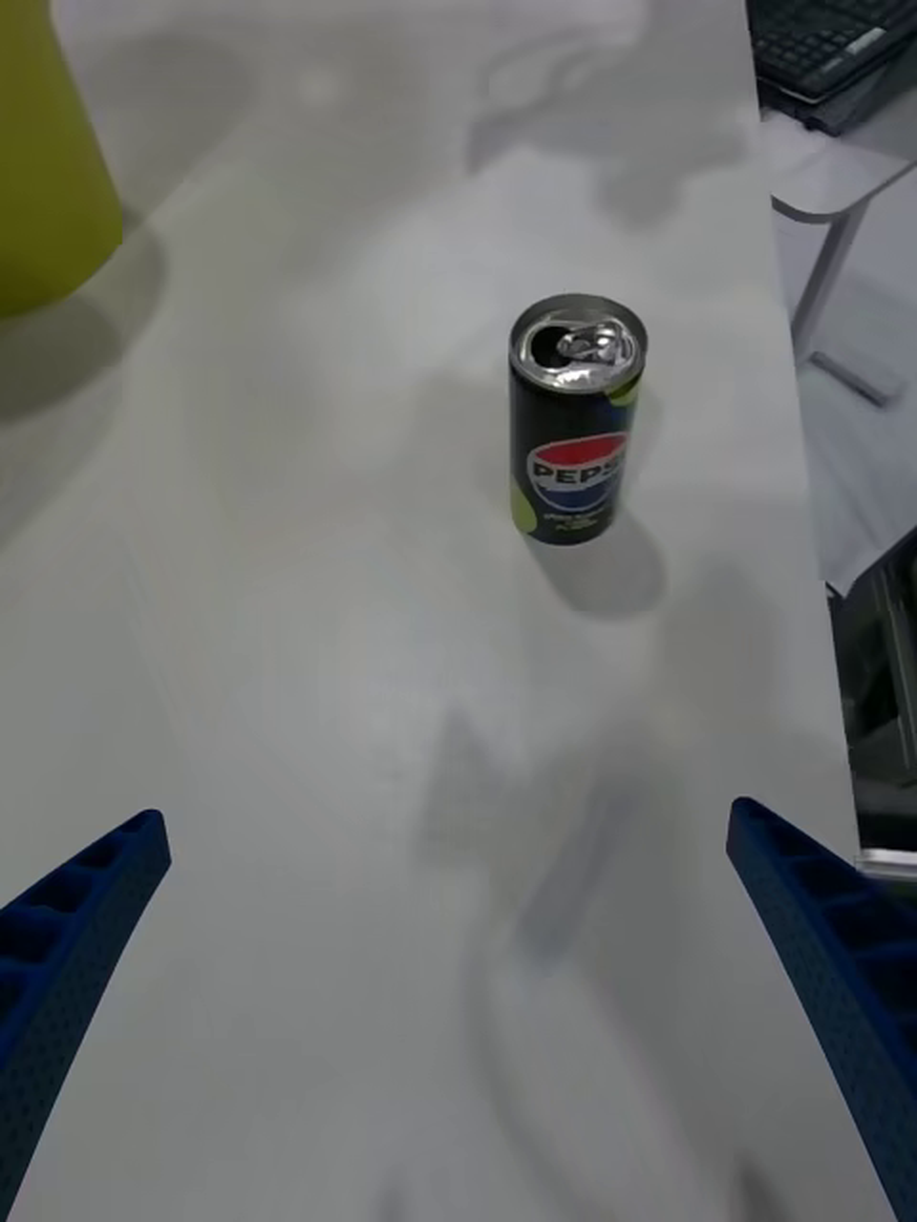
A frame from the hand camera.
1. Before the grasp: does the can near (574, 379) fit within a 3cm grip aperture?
no
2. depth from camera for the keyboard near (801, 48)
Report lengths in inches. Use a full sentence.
From the lens, the keyboard near (801, 48) is about 32.1in away.
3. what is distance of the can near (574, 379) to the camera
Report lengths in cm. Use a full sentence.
The distance from the camera to the can near (574, 379) is 27.5cm.
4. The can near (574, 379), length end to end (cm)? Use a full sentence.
The overall length of the can near (574, 379) works out to 10.9cm.
